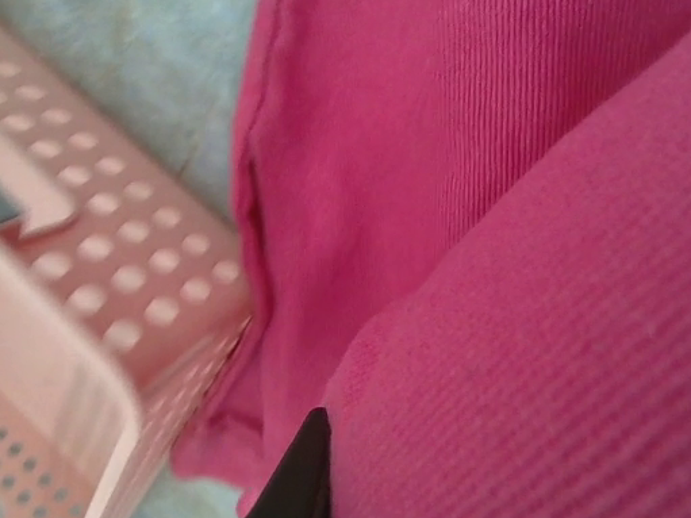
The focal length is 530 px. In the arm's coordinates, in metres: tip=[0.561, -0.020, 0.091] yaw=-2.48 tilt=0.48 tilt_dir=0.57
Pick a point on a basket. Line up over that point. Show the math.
Basket: at (80, 319)
Spot straight below the gripper: (464, 277)
Offset right in the picture ~ -0.086 m
Offset up in the picture ~ -0.003 m
Picture right, in the arm's axes = (cos(yaw), sin(yaw)) = (cos(-2.48), sin(-2.48)) = (-0.789, -0.614)
Picture up, in the arm's axes = (-sin(yaw), cos(yaw)) = (0.614, -0.789)
Move = offset right * picture right + offset up * picture up = -0.086 * (-0.789, -0.614) + (-0.003) * (0.614, -0.789) = (0.066, 0.055) m
New position = tip + move = (0.561, -0.020) + (0.066, 0.055) = (0.627, 0.035) m
Distance to move = sqrt(0.066**2 + 0.055**2) = 0.086 m
Lined up already (within 0.02 m)? 0.086 >= 0.02, so no
